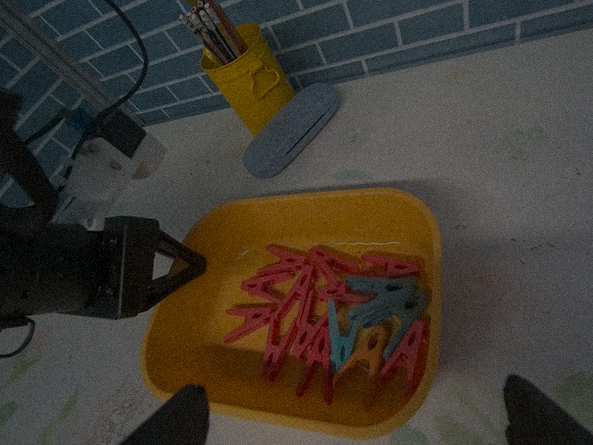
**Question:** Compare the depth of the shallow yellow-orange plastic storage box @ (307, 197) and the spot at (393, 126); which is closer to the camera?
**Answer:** Pretty sure it's the shallow yellow-orange plastic storage box @ (307, 197).

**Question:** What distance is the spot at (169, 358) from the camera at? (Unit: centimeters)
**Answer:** It's 29.9 cm away.

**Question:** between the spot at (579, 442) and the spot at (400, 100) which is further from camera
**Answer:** Probably the spot at (400, 100).

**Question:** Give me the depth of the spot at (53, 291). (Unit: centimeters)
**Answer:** Depth: 23.9 cm.

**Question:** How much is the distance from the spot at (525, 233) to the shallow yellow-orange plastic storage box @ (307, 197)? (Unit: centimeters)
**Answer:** 19.7 cm

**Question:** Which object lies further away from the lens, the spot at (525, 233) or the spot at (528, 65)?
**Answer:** It would be the spot at (528, 65).

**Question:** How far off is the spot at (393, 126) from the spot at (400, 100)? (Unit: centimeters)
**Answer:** I get 4.5 cm.

